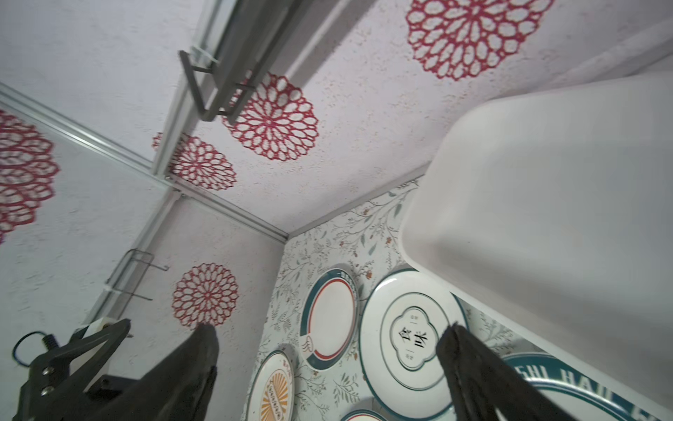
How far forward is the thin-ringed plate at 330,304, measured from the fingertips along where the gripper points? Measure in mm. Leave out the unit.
307

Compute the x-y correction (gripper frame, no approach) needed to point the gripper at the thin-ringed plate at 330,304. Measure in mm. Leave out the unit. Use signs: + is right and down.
-10, 318

